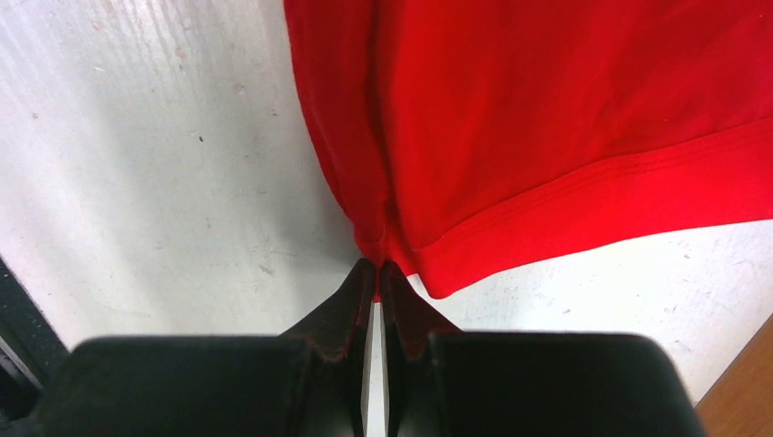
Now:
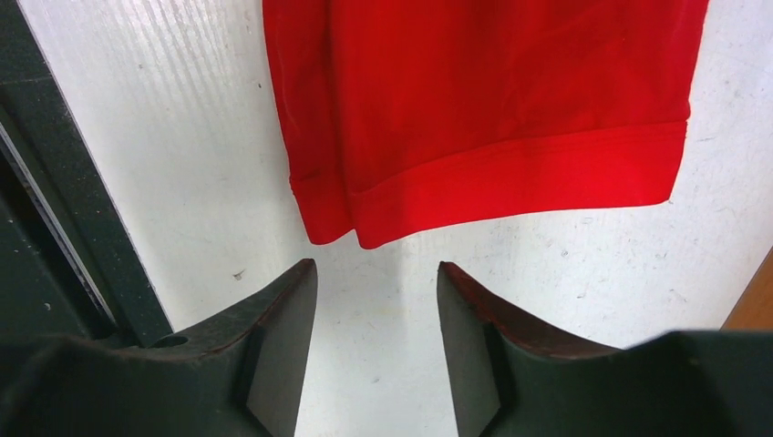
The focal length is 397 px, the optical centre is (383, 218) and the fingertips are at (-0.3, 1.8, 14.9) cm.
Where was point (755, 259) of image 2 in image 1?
[766, 309]
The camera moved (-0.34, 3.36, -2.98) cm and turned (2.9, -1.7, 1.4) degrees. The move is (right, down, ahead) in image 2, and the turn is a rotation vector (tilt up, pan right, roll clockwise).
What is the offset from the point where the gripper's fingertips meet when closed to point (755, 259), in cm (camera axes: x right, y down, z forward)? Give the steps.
Same point in image 1: (766, 309)
Lens distortion: small
With the camera's turn undone = (766, 309) rotated by (-2.9, 1.7, -1.4) degrees = (797, 324)
Shift in y = 324 - 259 = 65 px
Pixels from centre = 324 - 218 = 106 px
Depth = (focal length * move down - pixels from centre * move ahead) / shift = (397 * 3.36 - 106 * (-2.98)) / 65 = (1333.92 - (-315.88)) / 65 = 1649.8 / 65 = 25.4 cm
Right of the camera ≈ 24.2 cm
Down from the camera ≈ 2.7 cm
From the fingertips = (right, down, depth) - fingertips = (24.2, 2.7, 25.4) - (-0.3, 1.8, 14.9) = (24.5, 0.9, 10.5) cm
Between the fingers? no
